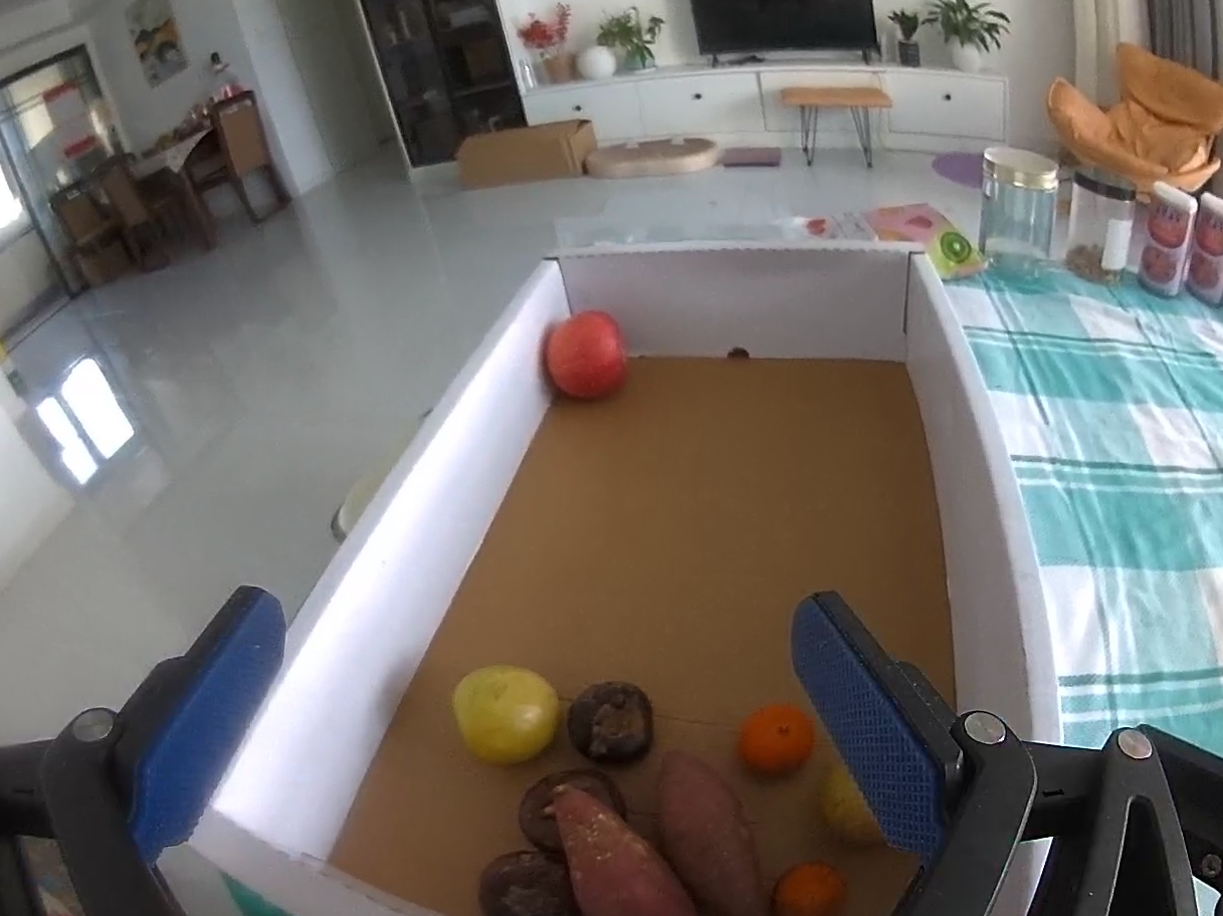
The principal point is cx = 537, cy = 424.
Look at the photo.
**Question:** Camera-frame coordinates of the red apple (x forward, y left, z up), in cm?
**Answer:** 46.1, -4.0, 4.6

